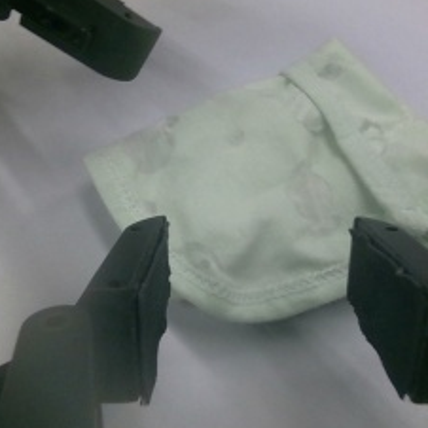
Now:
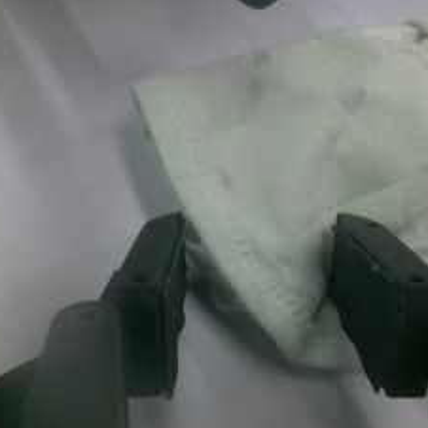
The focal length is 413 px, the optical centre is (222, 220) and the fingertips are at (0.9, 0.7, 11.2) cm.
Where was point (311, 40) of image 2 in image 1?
[207, 101]
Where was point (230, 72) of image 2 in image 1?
[148, 135]
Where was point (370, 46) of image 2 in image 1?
[247, 97]
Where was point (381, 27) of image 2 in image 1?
[258, 81]
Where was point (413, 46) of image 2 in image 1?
[279, 90]
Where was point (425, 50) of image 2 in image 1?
[285, 92]
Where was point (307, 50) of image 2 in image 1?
[205, 108]
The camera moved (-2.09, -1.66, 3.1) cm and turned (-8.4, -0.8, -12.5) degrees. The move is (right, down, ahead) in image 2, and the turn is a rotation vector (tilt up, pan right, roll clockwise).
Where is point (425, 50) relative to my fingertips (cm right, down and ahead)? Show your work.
Match in image 1: (285, 92)
Lens distortion: small
Corrected for the turn = (285, 92) rotated by (8.4, 0.8, 12.5) degrees = (329, 41)
Disparity in x = 329 − 425 = -96 px
Pixels from centre = 329 − 222 = 107 px
Depth = (focal length × move right − pixels from centre × move ahead) ÷ disparity = (413 × (-2.09) − 107 × 3.1) ÷ (-96) = (-863.17 − 331.7) ÷ (-96) = -1194.87 ÷ (-96) = 12.4 cm
Right of the camera = (x − centre x) × depth ÷ focal length = (425 − 222) × 12.4 ÷ 413 = 6.1 cm
Down from the camera = (y − centre y) × depth ÷ focal length = (50 − 220) × 12.4 ÷ 413 = -5.1 cm
From the fingertips = (right, down, depth) − fingertips = (6.1, -5.1, 12.4) − (0.9, 0.7, 11.2) = (5.2, -5.8, 1.2) cm
Would closing now pinch that exact spot? no
